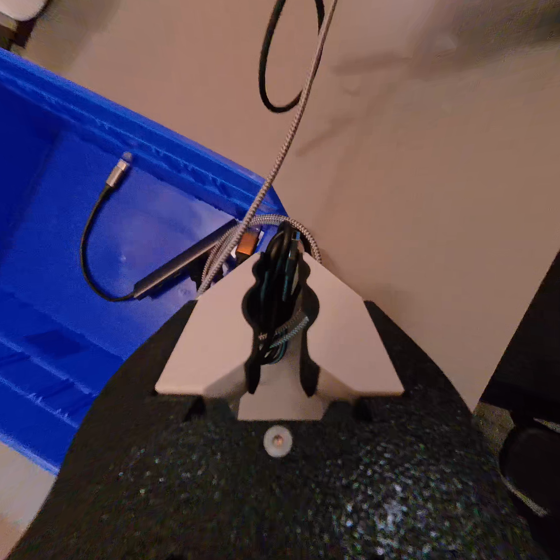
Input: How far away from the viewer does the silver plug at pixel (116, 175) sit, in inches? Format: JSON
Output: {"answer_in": 9.5}
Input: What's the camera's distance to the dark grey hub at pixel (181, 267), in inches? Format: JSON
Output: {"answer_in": 8.7}
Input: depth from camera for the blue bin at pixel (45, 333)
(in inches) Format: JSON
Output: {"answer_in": 8.9}
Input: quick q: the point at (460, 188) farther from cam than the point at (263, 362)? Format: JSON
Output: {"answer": true}
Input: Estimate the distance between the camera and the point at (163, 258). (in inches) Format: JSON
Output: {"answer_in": 9.6}
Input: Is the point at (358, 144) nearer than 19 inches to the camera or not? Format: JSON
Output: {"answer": true}
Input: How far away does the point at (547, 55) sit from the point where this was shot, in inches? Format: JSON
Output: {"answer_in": 8.4}
